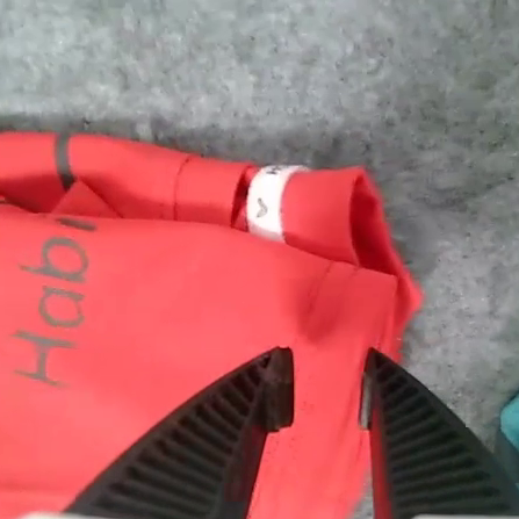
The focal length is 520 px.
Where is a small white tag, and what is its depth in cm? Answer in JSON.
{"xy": [265, 200], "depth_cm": 14.7}
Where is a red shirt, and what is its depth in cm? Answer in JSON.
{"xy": [143, 324], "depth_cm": 15.6}
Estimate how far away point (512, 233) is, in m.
0.165
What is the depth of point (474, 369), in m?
0.181
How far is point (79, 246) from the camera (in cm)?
14.8
